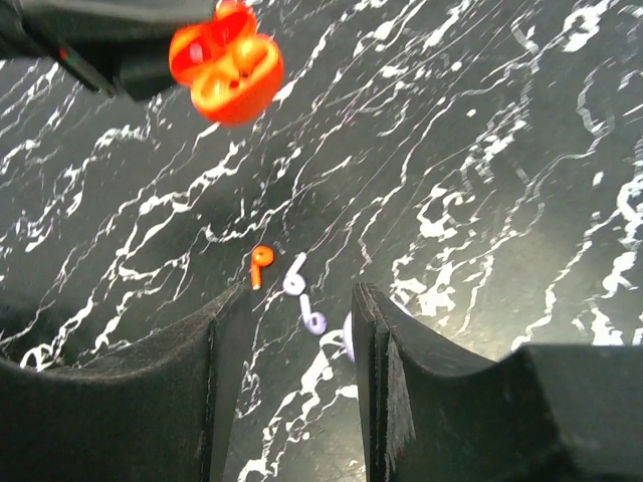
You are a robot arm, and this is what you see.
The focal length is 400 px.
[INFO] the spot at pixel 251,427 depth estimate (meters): 0.278
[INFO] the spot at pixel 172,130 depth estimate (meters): 0.389
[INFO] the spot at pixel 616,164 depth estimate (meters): 0.273
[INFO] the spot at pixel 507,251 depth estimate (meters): 0.273
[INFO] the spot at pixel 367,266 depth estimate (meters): 0.295
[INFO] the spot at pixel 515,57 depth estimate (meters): 0.320
